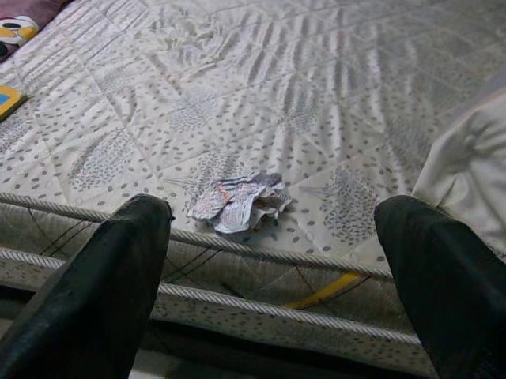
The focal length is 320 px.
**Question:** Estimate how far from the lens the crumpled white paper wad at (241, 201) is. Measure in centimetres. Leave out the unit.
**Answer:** 32.0

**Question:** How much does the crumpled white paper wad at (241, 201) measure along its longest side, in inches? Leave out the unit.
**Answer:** 4.2

